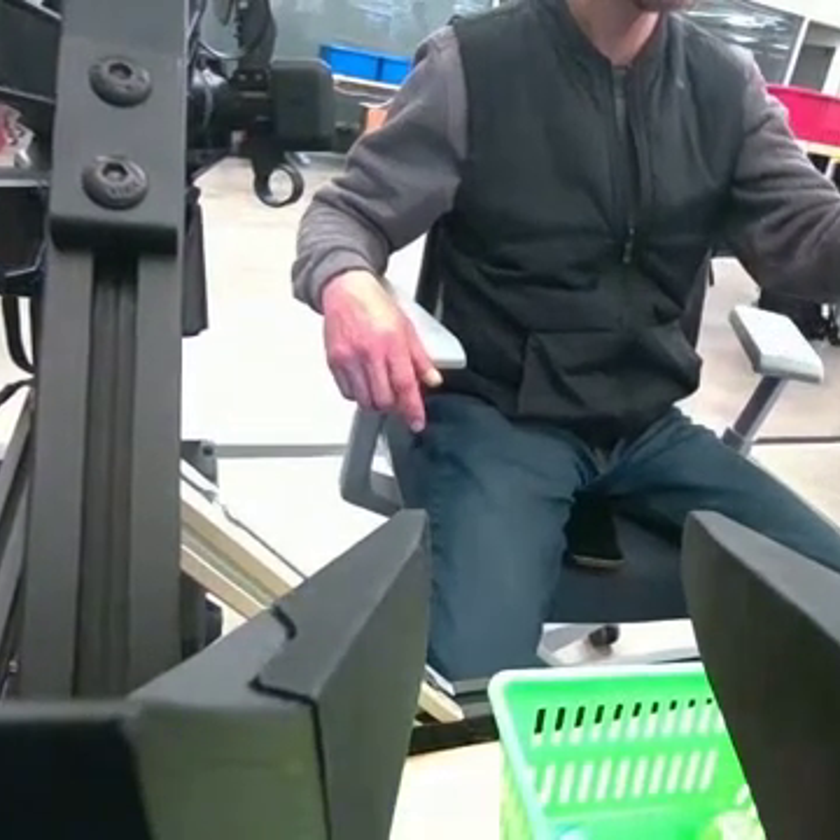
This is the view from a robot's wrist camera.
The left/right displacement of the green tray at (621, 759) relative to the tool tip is 1.5 inches to the right.
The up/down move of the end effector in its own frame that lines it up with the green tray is 6.6 inches down.
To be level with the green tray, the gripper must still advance 5.0 inches.
